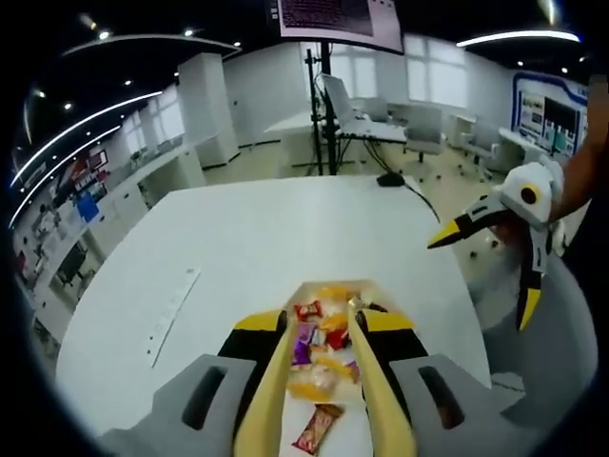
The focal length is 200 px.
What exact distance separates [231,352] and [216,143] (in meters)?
4.33

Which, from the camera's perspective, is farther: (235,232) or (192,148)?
(192,148)

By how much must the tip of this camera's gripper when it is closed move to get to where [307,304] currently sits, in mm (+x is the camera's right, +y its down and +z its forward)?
(-16, 79, 189)

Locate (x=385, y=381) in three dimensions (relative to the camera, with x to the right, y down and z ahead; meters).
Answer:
(0.022, 0.052, 0.049)

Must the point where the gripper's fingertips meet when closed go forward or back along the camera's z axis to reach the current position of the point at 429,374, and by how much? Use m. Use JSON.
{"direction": "back", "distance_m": 0.075}

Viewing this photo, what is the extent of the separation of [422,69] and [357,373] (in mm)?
4929

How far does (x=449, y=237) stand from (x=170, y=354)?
1.616 ft

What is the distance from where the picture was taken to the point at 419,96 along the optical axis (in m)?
3.27

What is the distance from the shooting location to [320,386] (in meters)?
0.19

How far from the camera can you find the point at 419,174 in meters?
2.35

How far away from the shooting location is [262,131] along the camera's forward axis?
13.601 feet

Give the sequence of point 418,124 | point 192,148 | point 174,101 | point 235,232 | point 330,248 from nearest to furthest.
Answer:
1. point 330,248
2. point 235,232
3. point 418,124
4. point 192,148
5. point 174,101

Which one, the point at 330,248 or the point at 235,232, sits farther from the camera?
the point at 235,232

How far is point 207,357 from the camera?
5.6cm

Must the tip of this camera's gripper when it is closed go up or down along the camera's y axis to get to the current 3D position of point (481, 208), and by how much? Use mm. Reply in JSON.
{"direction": "up", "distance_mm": 73}

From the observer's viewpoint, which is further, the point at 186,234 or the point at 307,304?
the point at 186,234

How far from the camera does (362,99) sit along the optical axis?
3.53 metres

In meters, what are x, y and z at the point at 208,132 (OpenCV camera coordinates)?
(-2.266, -1.906, 3.364)

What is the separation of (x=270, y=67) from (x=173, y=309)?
4.66 m

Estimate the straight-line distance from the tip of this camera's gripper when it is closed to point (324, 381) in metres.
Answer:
0.16

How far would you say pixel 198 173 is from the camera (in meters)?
2.64

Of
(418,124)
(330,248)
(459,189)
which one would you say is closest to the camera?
(330,248)

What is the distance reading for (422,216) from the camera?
484 millimetres

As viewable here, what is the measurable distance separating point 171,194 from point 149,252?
1.682ft

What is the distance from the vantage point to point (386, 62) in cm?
297.1

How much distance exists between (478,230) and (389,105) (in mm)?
4240

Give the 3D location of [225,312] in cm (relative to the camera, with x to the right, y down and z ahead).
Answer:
(-17.3, 16.1, 32.0)
